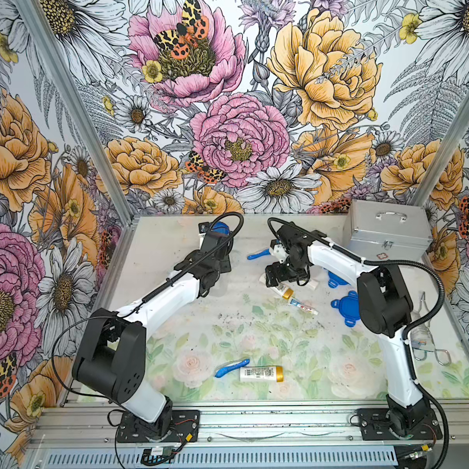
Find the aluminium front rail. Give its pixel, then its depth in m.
(307, 439), 0.746 m
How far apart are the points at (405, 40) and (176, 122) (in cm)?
69.9
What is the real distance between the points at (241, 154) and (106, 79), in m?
0.46
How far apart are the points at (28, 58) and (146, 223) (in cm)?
62.5
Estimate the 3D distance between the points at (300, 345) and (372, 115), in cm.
75.7
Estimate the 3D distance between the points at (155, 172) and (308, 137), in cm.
57.3
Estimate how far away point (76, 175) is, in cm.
93.0
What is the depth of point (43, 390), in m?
0.78
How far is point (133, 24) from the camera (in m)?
0.77
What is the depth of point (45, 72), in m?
0.79
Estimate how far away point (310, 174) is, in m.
1.12
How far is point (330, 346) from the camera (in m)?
0.89
